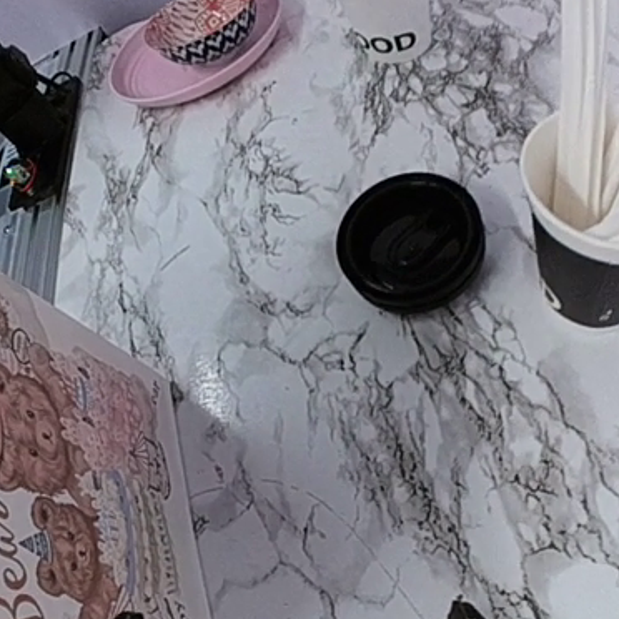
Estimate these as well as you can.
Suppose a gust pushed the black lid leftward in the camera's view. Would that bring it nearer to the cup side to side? no
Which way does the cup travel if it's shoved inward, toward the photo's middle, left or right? left
